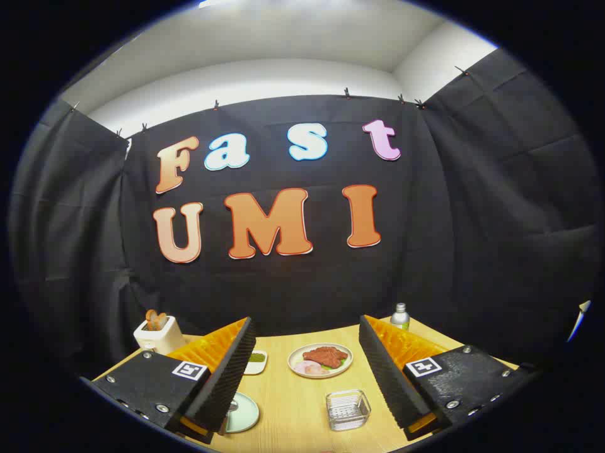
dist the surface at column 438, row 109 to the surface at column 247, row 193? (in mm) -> Roughly 1254 millimetres.
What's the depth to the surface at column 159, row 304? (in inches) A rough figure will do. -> Roughly 31 inches.
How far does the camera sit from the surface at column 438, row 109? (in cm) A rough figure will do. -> Roughly 85 centimetres.
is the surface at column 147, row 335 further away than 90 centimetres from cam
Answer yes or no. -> No.
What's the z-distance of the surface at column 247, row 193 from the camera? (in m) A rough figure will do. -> Roughly 0.84 metres.
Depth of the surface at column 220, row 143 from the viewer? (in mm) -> Roughly 850 millimetres.
